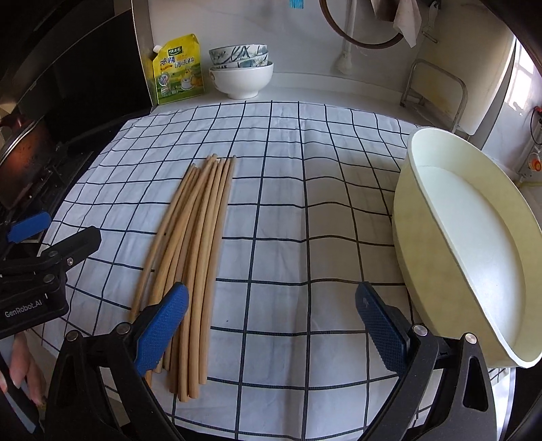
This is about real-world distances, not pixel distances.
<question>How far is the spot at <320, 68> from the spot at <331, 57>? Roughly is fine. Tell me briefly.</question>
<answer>Just about 4 centimetres.</answer>
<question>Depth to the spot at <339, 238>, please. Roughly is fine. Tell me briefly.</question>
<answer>About 18 centimetres from the camera.</answer>
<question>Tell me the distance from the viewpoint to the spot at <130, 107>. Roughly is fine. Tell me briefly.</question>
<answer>Close to 36 centimetres.</answer>
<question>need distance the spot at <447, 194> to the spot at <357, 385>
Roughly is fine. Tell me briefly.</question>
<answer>That's roughly 24 centimetres.</answer>
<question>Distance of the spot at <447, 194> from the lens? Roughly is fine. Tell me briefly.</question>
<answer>Roughly 19 centimetres from the viewpoint.</answer>
